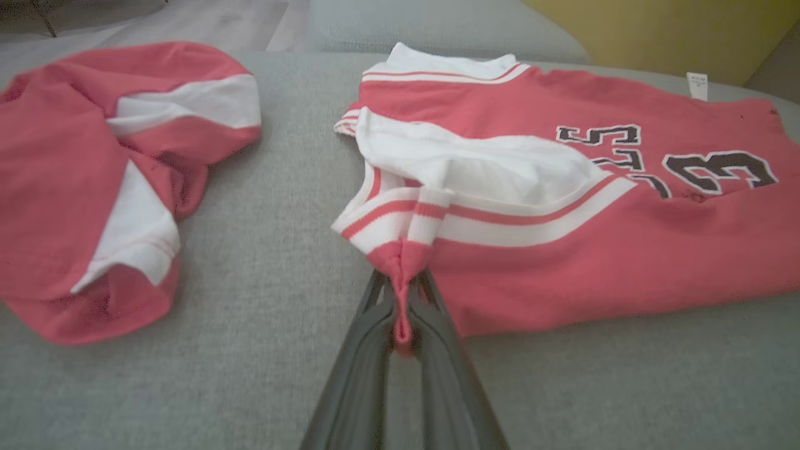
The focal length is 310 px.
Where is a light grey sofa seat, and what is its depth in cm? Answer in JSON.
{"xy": [476, 29], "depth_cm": 55.3}
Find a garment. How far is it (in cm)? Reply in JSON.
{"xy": [126, 116], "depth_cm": 15.0}
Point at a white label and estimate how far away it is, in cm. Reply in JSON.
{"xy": [698, 79], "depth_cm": 41.4}
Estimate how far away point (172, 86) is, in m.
0.167
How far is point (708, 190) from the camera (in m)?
0.184
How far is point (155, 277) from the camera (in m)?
0.109
